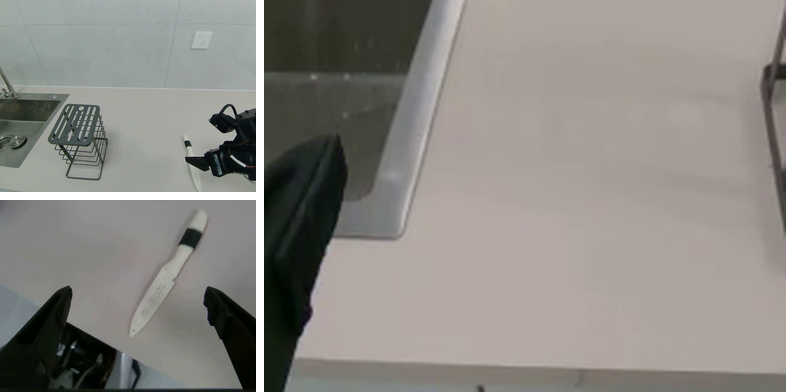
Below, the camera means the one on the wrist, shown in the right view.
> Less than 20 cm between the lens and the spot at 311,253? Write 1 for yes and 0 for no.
1
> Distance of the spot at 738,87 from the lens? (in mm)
Maybe 423 mm.
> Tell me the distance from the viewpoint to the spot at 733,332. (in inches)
12 in.
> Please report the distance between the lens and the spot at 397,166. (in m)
That's 0.39 m.
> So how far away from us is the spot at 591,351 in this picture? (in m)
Depth: 0.31 m.
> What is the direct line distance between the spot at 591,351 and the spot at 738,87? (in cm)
Around 19 cm.
